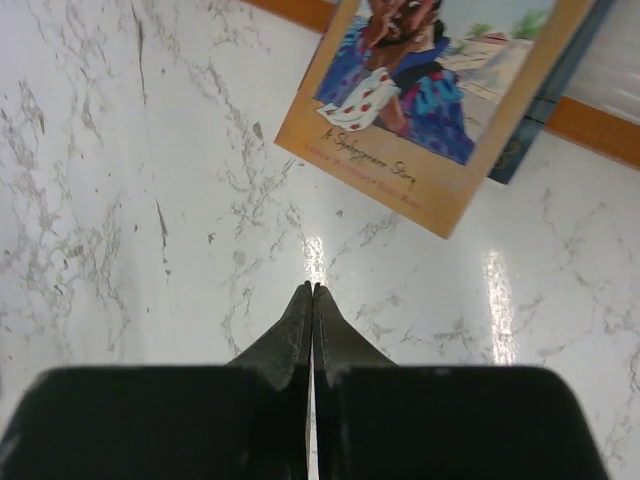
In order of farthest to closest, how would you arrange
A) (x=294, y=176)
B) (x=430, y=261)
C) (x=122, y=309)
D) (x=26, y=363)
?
1. (x=26, y=363)
2. (x=122, y=309)
3. (x=294, y=176)
4. (x=430, y=261)

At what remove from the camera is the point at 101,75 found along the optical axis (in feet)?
1.20

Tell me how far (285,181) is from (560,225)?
0.20 metres

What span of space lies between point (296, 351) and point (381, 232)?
213 millimetres

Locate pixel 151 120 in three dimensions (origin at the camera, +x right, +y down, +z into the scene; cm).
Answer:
(-15.1, -10.9, 35.1)

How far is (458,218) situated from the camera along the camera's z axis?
0.20m

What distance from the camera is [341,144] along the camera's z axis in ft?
0.78

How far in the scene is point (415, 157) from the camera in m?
0.22

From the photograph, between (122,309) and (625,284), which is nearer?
(625,284)

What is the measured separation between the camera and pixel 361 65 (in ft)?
0.77

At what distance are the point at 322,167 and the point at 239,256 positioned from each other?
0.13 m

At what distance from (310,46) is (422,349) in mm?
243

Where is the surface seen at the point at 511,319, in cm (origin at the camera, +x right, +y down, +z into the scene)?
(13.2, 5.4, 26.6)

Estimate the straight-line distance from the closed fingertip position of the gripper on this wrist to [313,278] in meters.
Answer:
0.16

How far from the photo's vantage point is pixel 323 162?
0.796ft

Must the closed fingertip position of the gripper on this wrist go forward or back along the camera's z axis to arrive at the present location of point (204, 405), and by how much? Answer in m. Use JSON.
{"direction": "back", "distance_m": 0.117}

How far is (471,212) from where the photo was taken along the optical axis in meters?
0.27

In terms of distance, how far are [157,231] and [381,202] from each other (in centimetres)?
23.0

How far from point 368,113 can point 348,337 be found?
0.556 feet

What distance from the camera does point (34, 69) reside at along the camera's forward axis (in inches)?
15.55

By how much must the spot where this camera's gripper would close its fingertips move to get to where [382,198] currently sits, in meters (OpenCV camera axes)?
(0.039, -0.045, 0.075)

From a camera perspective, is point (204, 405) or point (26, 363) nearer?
point (204, 405)

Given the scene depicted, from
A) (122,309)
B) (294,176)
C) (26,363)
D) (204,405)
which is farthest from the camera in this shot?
(26,363)

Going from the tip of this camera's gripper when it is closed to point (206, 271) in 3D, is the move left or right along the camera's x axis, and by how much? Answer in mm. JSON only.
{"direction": "left", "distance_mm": 97}

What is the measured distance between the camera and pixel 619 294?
24.3 cm

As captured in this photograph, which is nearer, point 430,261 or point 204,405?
point 204,405

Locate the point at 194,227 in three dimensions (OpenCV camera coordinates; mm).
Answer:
(-110, -12, 346)
